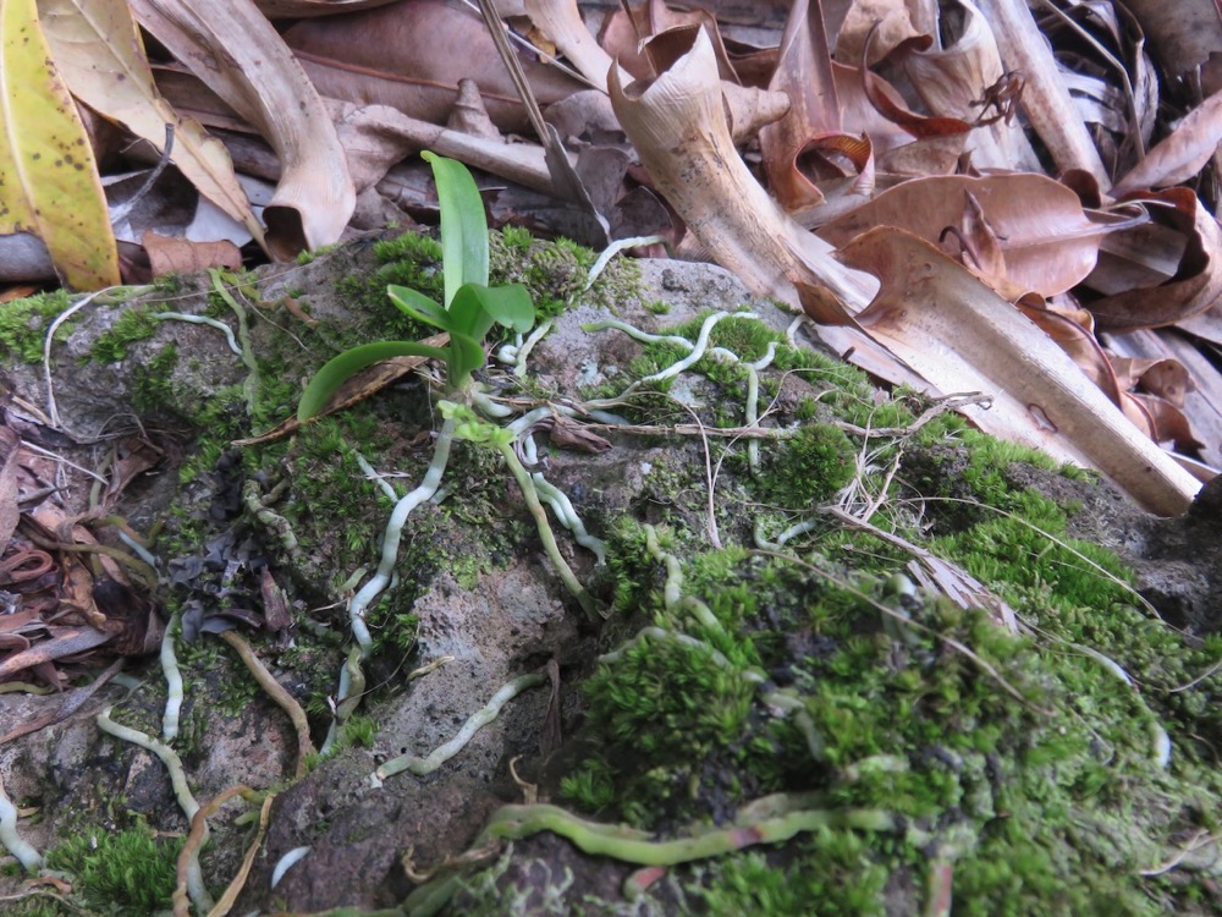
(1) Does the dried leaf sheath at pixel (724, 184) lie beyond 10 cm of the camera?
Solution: Yes
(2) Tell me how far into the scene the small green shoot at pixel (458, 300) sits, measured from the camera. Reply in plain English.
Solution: Maybe 15.5 cm.
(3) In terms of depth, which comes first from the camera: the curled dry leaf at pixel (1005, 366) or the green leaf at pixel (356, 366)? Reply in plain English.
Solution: Looks like the green leaf.
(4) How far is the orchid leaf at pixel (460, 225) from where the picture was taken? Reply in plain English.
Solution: That's 17.3 cm.
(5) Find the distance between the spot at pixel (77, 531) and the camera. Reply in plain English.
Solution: Roughly 19.2 cm.
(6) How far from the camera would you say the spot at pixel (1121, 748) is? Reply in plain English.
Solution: The spot at pixel (1121, 748) sits about 12.4 cm away.
